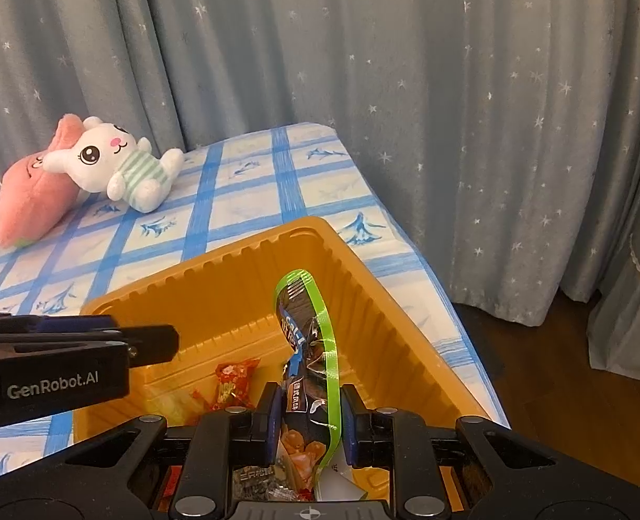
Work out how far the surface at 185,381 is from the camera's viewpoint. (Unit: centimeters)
28.7cm

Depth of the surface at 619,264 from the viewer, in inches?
38.8in

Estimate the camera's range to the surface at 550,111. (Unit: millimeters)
777mm

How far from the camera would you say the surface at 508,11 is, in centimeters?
66.8cm

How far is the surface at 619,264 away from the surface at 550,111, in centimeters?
58.3cm

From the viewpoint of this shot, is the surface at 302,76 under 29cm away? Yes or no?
no

